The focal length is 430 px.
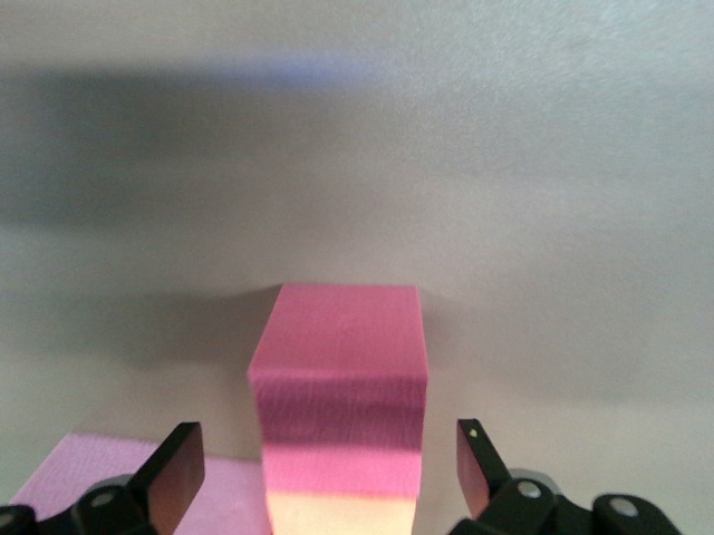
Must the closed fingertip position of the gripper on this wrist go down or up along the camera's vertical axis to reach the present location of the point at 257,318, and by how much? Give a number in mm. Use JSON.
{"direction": "up", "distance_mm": 37}

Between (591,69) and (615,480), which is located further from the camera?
(615,480)

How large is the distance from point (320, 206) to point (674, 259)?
0.149 metres

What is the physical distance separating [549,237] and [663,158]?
49 mm

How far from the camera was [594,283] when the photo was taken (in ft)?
0.609

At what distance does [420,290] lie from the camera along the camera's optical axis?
0.190 metres

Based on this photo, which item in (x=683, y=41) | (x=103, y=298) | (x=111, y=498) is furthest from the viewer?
(x=103, y=298)

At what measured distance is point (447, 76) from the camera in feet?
0.500

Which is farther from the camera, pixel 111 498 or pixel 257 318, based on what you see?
pixel 257 318

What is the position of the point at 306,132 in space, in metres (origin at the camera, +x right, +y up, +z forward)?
(-0.020, 0.052, 0.163)

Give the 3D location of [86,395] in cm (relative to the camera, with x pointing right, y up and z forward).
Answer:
(-14.4, -6.6, 22.5)

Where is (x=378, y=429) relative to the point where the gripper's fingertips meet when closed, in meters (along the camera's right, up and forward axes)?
(0.017, 0.005, -0.018)

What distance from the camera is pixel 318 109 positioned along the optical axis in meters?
0.159

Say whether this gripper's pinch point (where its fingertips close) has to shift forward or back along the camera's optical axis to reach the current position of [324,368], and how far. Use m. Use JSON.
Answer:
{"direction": "back", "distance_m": 0.024}

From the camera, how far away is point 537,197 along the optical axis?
170 mm

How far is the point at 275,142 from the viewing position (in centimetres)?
16.5

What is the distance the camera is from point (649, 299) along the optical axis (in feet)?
0.616

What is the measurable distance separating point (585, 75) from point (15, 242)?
240 millimetres

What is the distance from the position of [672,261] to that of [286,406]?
167 millimetres

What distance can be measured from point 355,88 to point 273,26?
3.4cm

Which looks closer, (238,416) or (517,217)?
(517,217)

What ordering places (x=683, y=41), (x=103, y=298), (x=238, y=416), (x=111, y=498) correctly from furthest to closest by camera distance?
(x=238, y=416) > (x=103, y=298) > (x=683, y=41) > (x=111, y=498)

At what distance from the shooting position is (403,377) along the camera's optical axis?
136 mm

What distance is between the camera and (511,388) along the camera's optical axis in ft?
0.696

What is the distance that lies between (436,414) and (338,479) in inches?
3.12

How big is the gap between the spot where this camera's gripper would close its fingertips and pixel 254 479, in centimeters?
10.0

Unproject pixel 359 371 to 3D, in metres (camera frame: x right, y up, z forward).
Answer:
(0.000, -0.033, 0.138)
